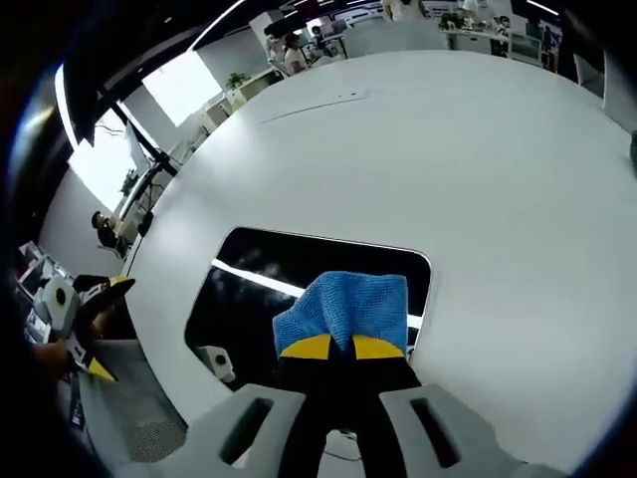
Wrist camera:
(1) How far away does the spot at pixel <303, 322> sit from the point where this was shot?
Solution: Roughly 12 cm
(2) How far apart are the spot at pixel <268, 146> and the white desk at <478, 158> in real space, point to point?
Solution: Roughly 33 cm
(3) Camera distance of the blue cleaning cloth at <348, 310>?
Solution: Roughly 11 cm
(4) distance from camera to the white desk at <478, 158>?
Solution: Roughly 17 cm
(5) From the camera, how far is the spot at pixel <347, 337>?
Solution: Roughly 10 cm
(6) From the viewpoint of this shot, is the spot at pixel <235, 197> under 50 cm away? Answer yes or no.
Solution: Yes
